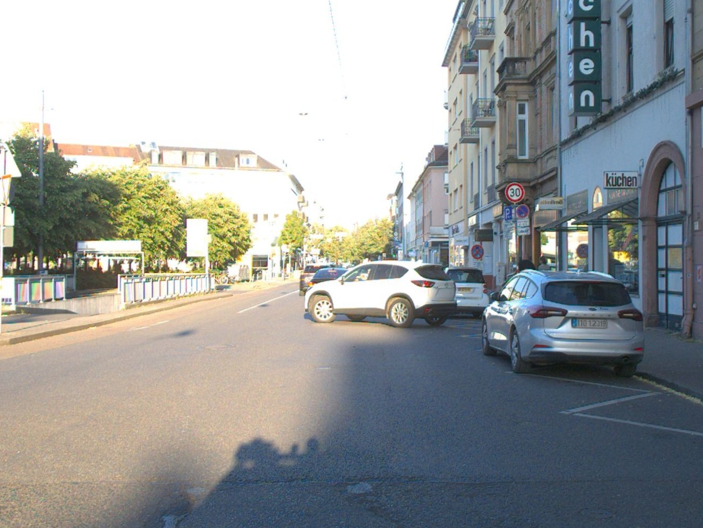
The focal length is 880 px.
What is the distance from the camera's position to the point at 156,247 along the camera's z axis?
60.6 m

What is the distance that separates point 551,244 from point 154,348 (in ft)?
67.5

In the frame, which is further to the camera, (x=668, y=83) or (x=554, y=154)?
(x=554, y=154)

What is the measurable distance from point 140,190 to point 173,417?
175ft

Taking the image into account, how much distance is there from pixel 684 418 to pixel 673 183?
11588 millimetres

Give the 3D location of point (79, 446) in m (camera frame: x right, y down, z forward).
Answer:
(-2.25, 1.44, 7.33)

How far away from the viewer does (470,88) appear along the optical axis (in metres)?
55.5

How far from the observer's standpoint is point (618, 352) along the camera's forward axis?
1179 centimetres

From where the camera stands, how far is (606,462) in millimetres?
6782

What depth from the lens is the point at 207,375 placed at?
12.1 m

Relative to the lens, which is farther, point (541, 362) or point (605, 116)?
point (605, 116)

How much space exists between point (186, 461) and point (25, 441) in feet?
5.47

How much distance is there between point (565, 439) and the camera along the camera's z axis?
300 inches

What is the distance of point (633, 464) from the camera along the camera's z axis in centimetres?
674

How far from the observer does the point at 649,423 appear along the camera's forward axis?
28.1 feet

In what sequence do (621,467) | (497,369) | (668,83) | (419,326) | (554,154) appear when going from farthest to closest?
(554,154) > (419,326) > (668,83) > (497,369) > (621,467)

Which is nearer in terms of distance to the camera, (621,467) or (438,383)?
(621,467)

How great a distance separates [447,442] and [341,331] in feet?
42.4

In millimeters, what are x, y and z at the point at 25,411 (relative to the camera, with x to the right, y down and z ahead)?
(-3340, 1440, 9107)

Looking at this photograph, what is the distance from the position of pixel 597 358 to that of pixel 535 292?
1253mm

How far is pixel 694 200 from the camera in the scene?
57.1 feet

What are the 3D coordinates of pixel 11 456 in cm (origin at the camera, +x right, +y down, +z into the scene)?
(-264, 143, 690)

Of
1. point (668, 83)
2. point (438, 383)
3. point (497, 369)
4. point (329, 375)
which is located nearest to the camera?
point (438, 383)
